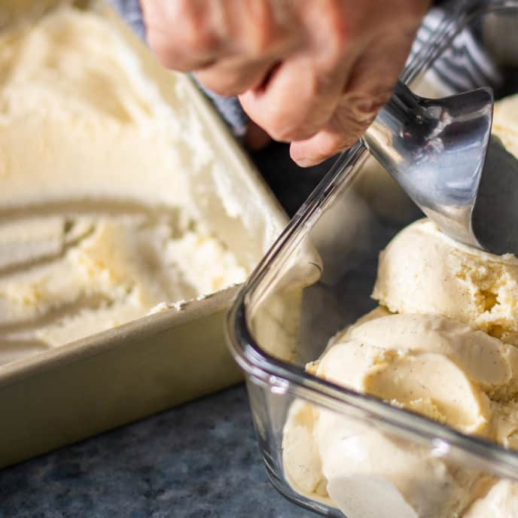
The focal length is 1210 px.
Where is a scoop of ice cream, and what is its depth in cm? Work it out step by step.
Pixel: (389, 473)
Edge pixels: (315, 440), (470, 501)
Size in pixels = √((470 - 315)² + (501 - 440)²) = 167 px
Real size ≈ 5.8 cm
Depth = focal length · real size / size in pixels = 1210 · 5.8 / 167 = 42.0 cm
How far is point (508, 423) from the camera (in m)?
0.442
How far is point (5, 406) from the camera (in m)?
0.481
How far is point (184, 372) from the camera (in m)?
0.515
